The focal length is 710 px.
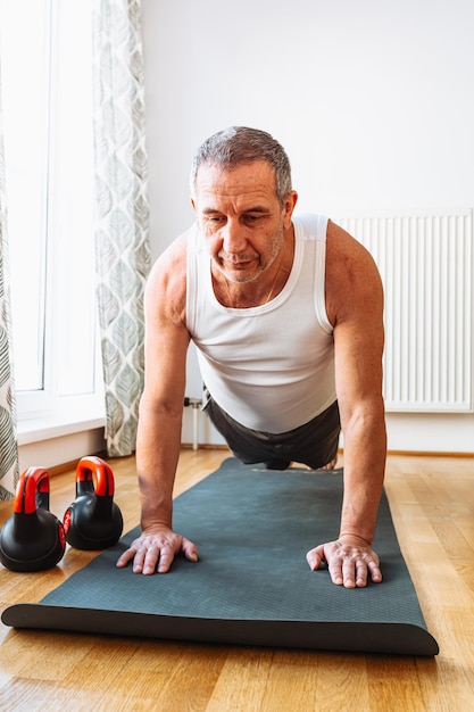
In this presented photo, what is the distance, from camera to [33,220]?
10.4ft

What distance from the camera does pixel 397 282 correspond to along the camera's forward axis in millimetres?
3842

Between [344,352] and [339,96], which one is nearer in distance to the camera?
[344,352]

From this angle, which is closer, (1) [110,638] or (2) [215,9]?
(1) [110,638]

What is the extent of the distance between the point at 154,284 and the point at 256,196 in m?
0.40

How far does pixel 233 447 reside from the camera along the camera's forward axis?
2.32 meters

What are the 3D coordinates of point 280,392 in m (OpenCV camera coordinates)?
(0.11, 0.10, 1.85)

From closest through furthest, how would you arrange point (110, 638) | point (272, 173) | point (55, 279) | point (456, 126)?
point (110, 638) < point (272, 173) < point (55, 279) < point (456, 126)

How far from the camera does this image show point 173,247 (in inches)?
66.4

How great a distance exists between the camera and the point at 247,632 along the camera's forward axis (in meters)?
1.11

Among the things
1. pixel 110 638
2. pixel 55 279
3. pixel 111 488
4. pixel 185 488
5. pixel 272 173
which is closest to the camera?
pixel 110 638

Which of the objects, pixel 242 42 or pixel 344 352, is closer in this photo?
pixel 344 352

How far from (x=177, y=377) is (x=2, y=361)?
0.83 meters

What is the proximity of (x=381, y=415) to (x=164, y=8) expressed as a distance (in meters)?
3.44

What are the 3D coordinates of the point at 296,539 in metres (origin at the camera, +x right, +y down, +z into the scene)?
(0.15, 0.45, 1.75)

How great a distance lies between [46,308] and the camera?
10.6 feet

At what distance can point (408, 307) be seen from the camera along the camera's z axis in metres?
3.83

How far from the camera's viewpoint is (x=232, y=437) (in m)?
2.25

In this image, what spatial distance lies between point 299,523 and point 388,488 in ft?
2.89

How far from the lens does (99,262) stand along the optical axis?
11.2ft

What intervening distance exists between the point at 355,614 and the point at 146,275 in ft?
9.50

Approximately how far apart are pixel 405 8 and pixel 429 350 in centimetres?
188

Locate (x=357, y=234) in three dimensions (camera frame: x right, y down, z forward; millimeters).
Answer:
(658, -661, 3871)
